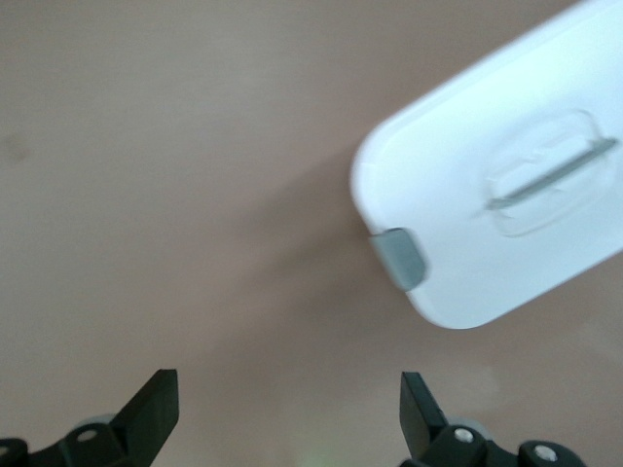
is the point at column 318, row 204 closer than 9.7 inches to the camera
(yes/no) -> no
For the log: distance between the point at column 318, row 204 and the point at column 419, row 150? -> 7.5 inches
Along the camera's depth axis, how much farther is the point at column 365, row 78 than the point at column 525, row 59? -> 5.5 inches
